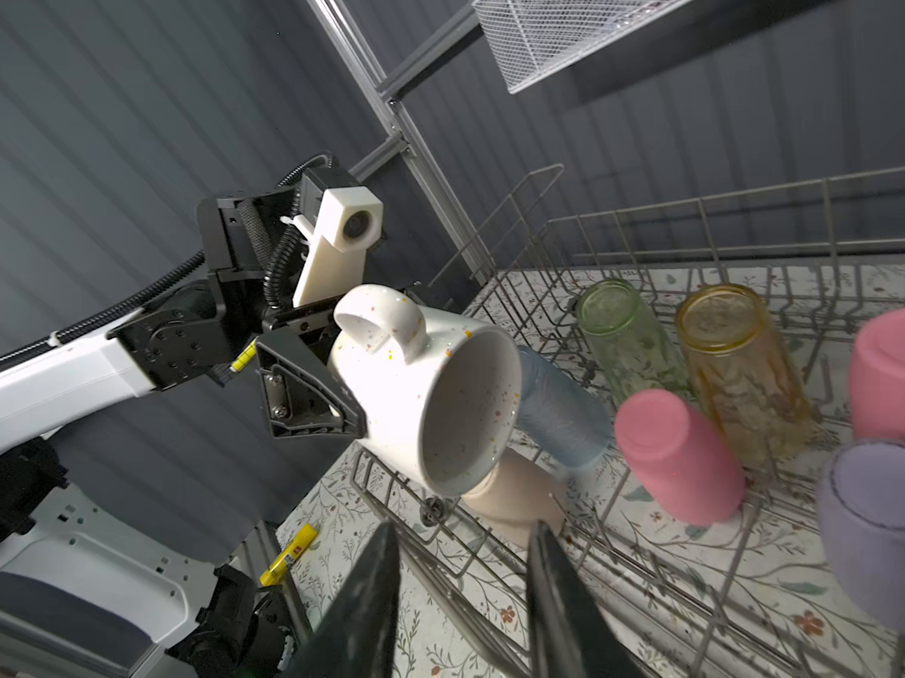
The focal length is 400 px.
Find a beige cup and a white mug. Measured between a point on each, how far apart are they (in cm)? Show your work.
Beige cup: pixel (508, 499), depth ≈ 36.2 cm
White mug: pixel (426, 364), depth ≈ 18.6 cm
Offset in the image plane ≈ 14.9 cm
Depth offset = 36.2 - 18.6 = 17.6 cm
Straight-line distance = √(offset in the image plane² + depth offset²) = √(14.9² + 17.6²) = 23.1 cm
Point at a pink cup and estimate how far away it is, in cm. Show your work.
Pixel: (681, 460)
Edge pixels: (643, 485), (715, 428)
Apparent size = √((715 - 643)² + (485 - 428)²) = 92 px
True size ≈ 6.9 cm
Distance from the camera = focal length × true size / apparent size = 400 × 6.9 / 92 = 30.0 cm
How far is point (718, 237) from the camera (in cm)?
61.3
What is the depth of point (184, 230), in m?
0.689
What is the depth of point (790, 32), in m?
0.411
